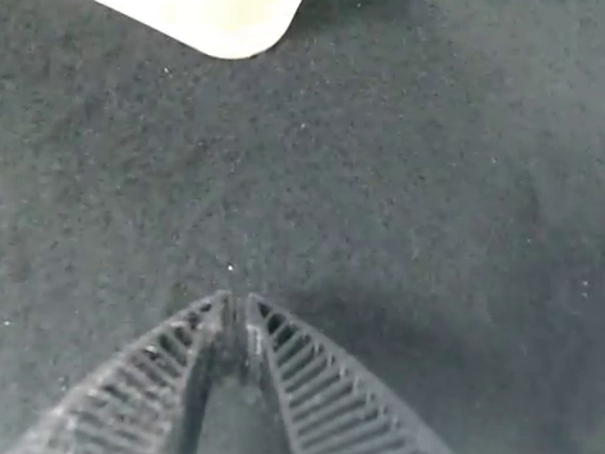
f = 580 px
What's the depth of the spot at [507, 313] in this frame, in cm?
15.2 cm
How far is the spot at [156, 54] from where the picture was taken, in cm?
15.2 cm
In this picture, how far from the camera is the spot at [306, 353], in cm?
10.7 cm
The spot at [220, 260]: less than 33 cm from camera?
yes
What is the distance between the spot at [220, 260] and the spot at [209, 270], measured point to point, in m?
0.004 m
